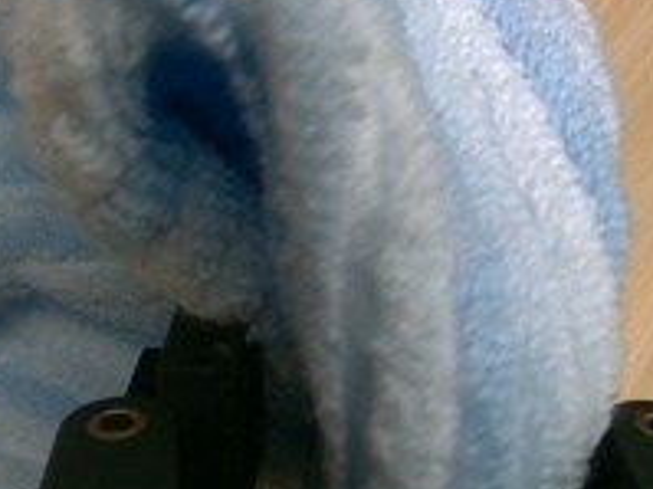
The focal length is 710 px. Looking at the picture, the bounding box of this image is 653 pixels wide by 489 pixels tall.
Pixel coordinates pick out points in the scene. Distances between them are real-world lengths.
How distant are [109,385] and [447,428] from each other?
0.066 m

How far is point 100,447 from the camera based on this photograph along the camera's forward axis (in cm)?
6.6

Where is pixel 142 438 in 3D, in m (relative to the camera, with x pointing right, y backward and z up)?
(-0.018, -0.068, -0.019)

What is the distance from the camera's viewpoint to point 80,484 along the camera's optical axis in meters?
0.061

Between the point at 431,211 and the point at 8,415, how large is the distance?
0.080 meters

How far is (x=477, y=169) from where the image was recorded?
2.70 inches

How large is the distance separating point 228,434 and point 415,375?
2.2 cm

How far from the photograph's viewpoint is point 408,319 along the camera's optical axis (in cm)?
6.4

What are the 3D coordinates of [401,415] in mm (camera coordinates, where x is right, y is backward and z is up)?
(7, -64, -15)

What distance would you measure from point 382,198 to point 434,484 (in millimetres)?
26

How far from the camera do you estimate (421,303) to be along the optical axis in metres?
0.064

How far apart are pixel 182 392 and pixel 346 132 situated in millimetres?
32

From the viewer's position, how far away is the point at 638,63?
0.267 m

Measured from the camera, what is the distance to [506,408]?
6.7cm

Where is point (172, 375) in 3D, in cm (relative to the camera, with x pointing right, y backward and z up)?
(-1.6, -7.4, -1.4)

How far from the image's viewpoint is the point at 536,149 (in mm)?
73

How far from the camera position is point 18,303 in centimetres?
11.0

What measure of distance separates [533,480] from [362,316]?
23 mm
